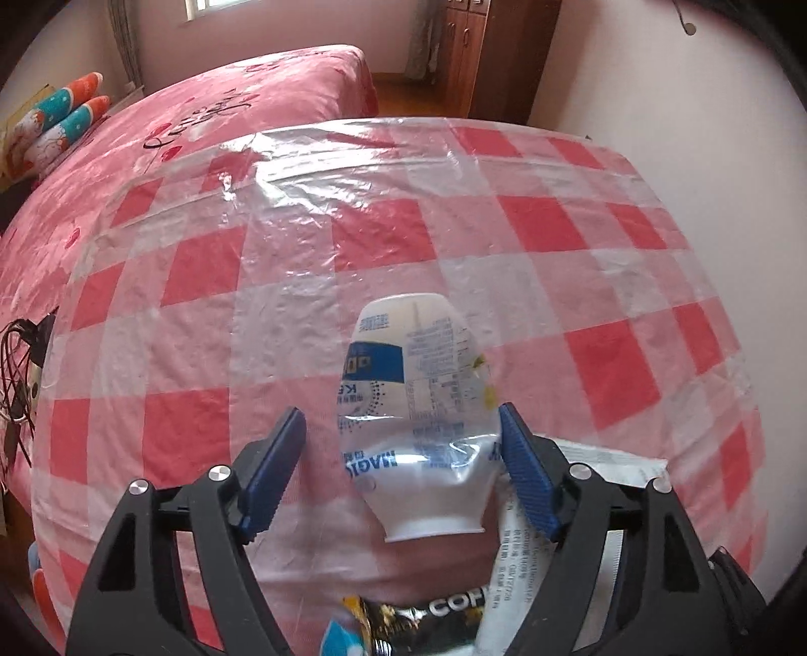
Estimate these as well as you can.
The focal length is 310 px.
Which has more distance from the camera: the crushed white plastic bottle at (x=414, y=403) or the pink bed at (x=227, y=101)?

Probably the pink bed.

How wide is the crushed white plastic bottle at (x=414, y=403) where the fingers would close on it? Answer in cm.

I'd put it at 5.8 cm.

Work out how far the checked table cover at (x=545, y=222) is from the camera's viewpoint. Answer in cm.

Close to 18.9 cm.

